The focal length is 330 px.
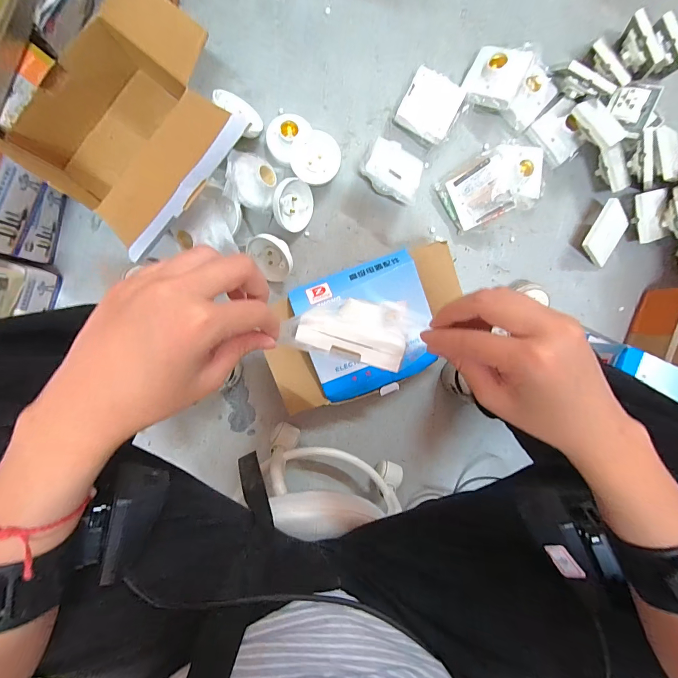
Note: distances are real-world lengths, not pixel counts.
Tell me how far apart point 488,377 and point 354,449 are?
1.457 ft

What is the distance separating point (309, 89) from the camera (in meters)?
0.545

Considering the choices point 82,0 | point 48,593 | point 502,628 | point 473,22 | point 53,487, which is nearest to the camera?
point 53,487

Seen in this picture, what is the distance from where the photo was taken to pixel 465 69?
0.552m

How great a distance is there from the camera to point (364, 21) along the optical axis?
0.539 metres

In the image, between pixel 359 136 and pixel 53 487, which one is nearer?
pixel 53 487

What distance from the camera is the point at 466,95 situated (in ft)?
1.728

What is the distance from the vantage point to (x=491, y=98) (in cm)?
52.7

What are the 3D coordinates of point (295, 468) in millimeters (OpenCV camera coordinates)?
(-77, 232, 596)

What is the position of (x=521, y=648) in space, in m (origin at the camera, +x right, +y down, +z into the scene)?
(0.156, 0.265, 0.285)

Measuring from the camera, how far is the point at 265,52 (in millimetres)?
535

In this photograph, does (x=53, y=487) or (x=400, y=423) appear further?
(x=400, y=423)

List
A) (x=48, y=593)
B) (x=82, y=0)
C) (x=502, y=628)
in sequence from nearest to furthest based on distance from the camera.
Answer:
(x=48, y=593), (x=502, y=628), (x=82, y=0)

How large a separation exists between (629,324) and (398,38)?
655 mm

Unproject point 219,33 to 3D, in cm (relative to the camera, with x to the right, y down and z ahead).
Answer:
(-18.7, -47.7, 52.1)

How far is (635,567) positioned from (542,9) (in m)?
0.783

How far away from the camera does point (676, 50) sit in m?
0.514

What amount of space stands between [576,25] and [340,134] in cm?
44.4

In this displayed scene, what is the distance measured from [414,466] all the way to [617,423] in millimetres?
476

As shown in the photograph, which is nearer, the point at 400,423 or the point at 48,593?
the point at 48,593

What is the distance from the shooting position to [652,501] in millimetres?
176

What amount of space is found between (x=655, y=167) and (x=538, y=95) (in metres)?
0.235

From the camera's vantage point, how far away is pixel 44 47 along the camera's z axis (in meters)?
0.463
